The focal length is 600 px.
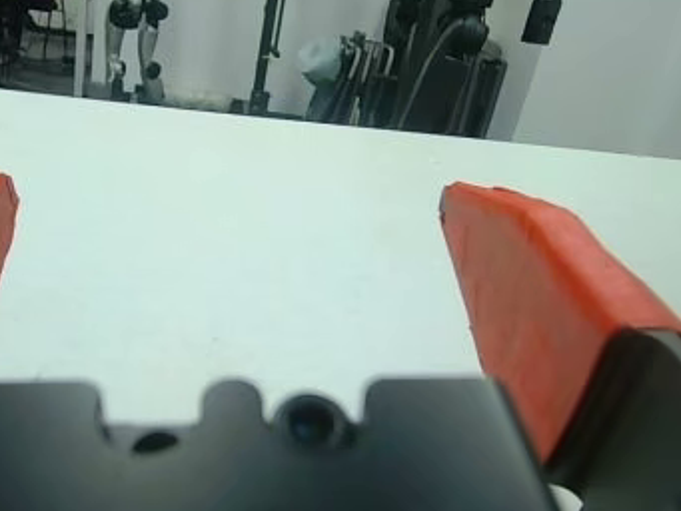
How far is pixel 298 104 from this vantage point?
3.098 meters

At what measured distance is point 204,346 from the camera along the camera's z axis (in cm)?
25.2

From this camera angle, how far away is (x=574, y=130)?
253.0 centimetres

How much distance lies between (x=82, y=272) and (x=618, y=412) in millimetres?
256

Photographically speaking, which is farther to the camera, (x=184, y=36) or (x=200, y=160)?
(x=184, y=36)

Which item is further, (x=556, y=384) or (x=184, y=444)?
(x=556, y=384)

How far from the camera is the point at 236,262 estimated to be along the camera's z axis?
1.083 feet

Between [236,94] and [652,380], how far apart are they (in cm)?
310.1

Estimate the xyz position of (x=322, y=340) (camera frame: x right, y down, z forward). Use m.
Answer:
(-0.008, 0.039, 0.277)

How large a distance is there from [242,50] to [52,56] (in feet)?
5.393

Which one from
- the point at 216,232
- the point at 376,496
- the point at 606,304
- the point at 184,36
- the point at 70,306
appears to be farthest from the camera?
the point at 184,36

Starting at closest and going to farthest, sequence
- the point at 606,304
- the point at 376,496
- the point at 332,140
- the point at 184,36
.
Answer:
the point at 376,496 → the point at 606,304 → the point at 332,140 → the point at 184,36

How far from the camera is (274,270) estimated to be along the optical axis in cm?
33.2

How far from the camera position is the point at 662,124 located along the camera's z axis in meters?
2.631

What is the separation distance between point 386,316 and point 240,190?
0.587ft

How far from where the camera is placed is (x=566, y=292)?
0.094 metres

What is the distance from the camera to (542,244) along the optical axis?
0.102 m

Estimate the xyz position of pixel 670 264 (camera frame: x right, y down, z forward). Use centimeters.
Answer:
(22.8, 0.6, 47.0)

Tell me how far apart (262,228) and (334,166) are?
172mm

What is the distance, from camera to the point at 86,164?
16.78 inches

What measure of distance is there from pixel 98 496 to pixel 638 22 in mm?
2757

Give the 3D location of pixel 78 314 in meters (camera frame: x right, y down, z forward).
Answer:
(-0.114, 0.026, 0.250)

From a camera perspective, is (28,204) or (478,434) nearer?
(478,434)
